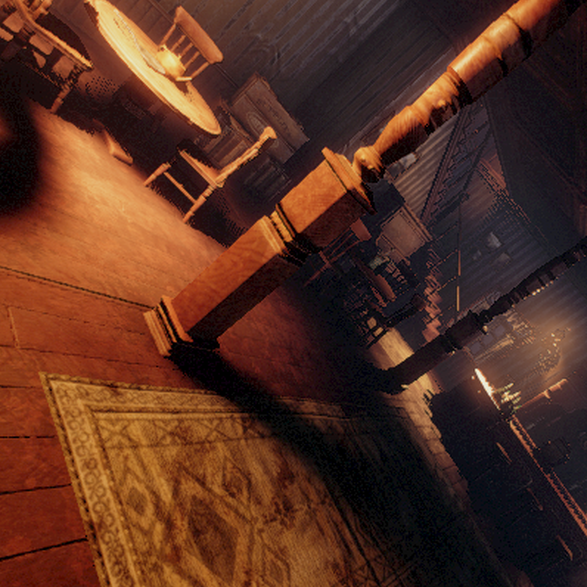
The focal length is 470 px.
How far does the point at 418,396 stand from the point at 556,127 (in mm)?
4634

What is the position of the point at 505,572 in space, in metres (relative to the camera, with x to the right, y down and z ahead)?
(2.77, 3.66, 5.48)

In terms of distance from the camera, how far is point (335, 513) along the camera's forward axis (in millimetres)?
3399

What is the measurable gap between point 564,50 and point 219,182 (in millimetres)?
3740

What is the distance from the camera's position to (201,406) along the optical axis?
3.10 metres

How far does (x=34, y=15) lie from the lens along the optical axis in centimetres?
389

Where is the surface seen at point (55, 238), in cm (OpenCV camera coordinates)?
(-147, -32, 323)

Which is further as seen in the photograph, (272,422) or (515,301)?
(515,301)

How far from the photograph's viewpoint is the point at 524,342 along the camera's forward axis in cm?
1060

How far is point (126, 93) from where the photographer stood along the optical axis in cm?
485

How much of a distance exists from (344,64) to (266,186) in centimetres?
251

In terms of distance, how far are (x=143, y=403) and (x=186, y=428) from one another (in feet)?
0.97

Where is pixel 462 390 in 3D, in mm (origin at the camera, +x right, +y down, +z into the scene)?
(3360, 1925, 8873)

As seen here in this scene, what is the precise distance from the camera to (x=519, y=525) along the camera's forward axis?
728 cm

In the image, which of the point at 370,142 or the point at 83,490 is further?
the point at 370,142

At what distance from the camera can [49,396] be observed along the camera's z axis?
230cm

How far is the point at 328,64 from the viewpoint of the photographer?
844 cm

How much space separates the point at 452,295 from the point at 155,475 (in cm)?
1067

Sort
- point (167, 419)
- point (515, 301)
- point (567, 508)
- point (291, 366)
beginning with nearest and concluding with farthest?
point (167, 419) → point (291, 366) → point (515, 301) → point (567, 508)

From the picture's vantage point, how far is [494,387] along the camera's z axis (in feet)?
33.3

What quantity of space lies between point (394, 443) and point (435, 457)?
1501mm

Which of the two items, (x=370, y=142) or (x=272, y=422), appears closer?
(x=272, y=422)

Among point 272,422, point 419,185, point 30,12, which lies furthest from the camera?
point 419,185
